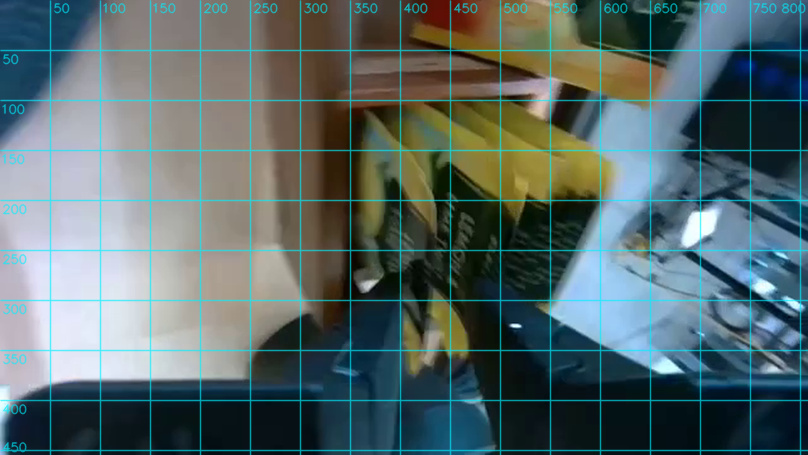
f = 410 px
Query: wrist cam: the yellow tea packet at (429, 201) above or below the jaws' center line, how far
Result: up by 0.027 m
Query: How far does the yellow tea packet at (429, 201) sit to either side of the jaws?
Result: left by 0.004 m
